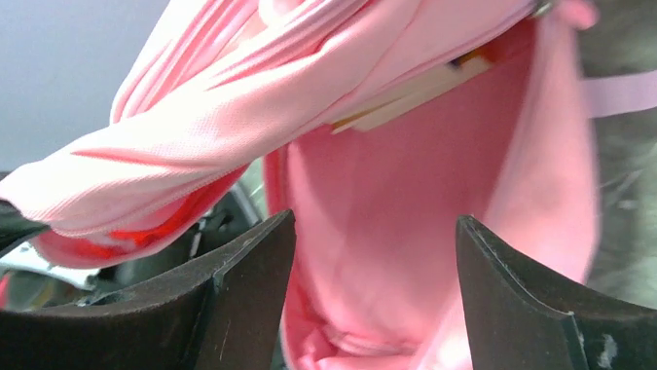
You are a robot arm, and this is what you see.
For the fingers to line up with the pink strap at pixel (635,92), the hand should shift 6.6 inches right.
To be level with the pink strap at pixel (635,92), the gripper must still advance 5.4 inches.
